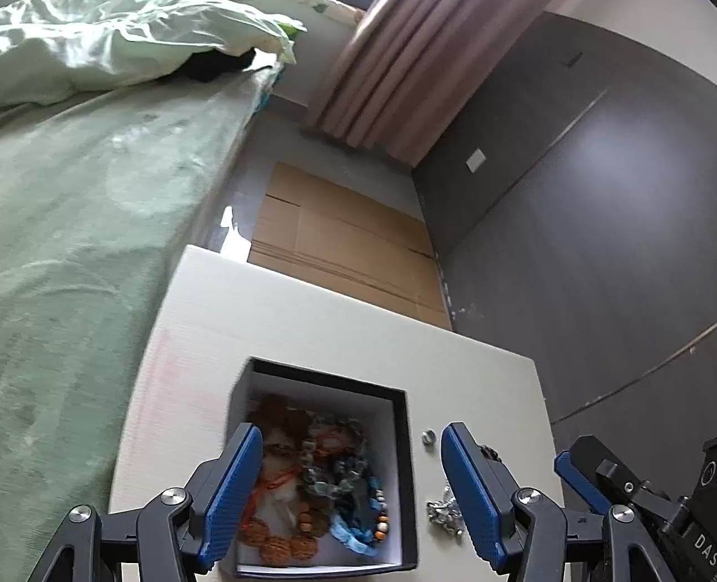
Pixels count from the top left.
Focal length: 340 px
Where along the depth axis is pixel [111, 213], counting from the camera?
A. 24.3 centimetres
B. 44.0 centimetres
A
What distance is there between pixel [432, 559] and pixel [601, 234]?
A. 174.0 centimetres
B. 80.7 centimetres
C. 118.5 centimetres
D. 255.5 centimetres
B
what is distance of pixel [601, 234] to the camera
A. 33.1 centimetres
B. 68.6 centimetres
B
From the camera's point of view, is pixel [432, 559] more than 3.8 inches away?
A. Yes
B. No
A
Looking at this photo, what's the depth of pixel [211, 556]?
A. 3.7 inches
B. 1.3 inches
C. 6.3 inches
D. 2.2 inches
D
